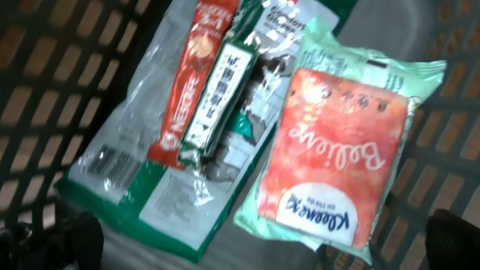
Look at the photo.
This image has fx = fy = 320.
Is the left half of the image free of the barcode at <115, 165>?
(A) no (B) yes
A
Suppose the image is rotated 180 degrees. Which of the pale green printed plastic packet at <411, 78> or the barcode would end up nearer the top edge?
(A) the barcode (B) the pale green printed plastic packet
A
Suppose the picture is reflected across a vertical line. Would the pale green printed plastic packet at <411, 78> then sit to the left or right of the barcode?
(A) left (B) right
A
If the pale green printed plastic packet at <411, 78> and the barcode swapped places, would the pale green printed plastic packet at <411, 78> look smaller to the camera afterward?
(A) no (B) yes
B
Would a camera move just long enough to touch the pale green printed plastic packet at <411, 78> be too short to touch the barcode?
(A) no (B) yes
B
